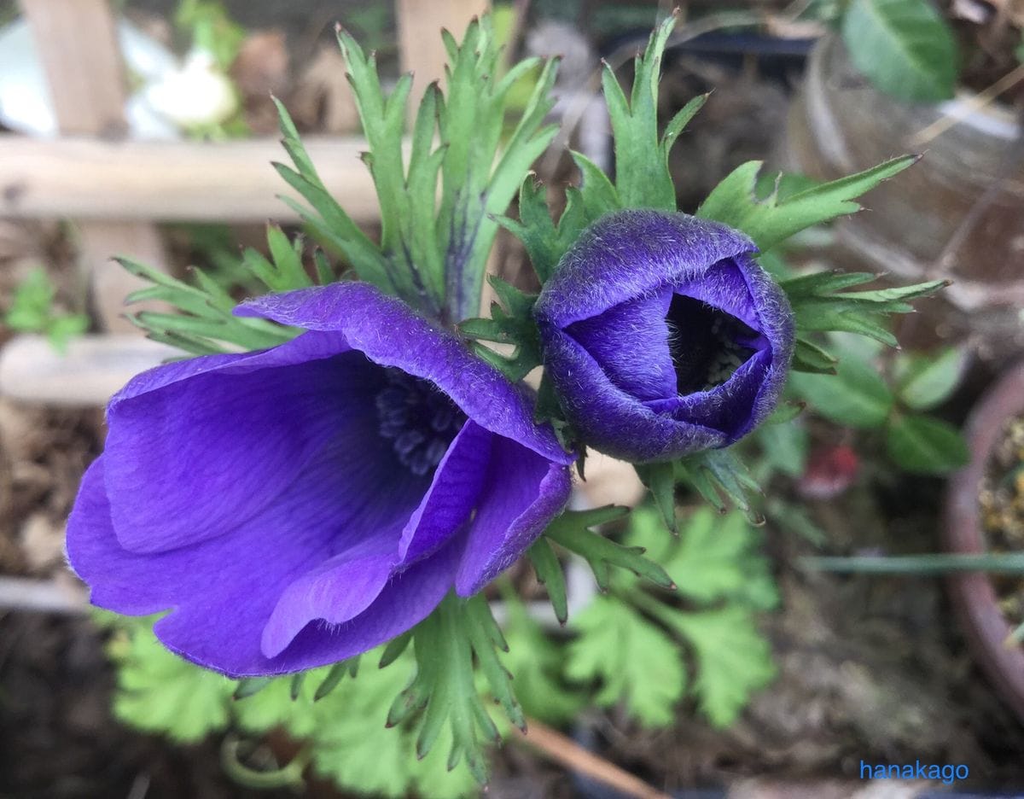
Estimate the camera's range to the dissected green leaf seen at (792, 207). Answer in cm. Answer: about 15.5 cm
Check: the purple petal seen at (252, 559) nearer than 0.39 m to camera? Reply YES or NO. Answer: YES
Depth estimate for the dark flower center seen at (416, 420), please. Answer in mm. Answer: about 182 mm
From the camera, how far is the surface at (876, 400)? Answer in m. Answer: about 0.232 m
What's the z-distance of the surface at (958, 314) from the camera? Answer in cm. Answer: about 24.9 cm
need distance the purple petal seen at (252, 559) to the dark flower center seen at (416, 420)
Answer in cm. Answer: about 3.4 cm
